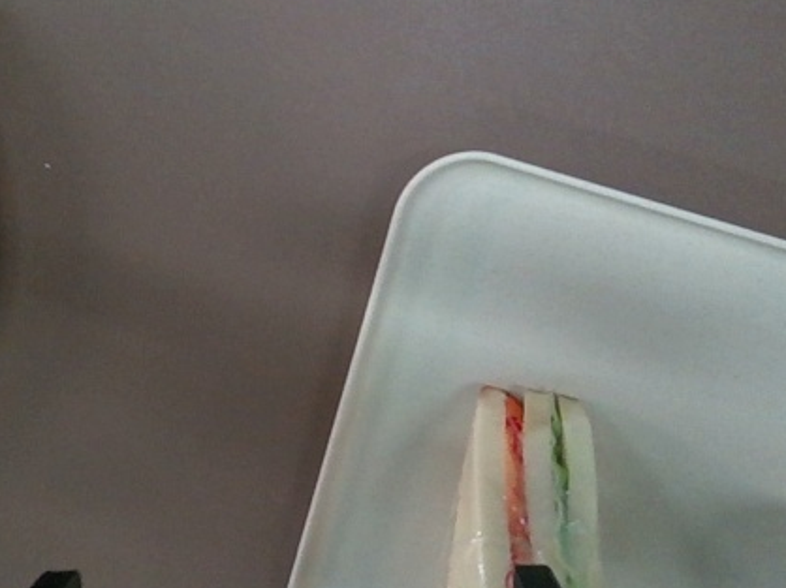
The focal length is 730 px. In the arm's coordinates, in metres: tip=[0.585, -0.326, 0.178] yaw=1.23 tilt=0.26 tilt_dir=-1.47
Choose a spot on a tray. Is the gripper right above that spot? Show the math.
Tray: pixel (719, 339)
Going straight down, the gripper lands at: (410, 322)
Offset right in the picture: about 0.128 m
Offset up in the picture: about 0.000 m
Picture right, in the arm's axes = (cos(yaw), sin(yaw)) = (cos(1.23), sin(1.23)) = (0.334, 0.942)
Picture up, in the arm's axes = (-sin(yaw), cos(yaw)) = (-0.942, 0.334)
Move = offset right * picture right + offset up * picture up = 0.128 * (0.334, 0.942) + 0.000 * (-0.942, 0.334) = (0.043, 0.121) m
Goal = tip + move = (0.585, -0.326) + (0.043, 0.121) = (0.628, -0.205) m
Distance to move = sqrt(0.043^2 + 0.121^2) = 0.128 m
Lined up (within 0.02 m)? 0.128 >= 0.02, so no
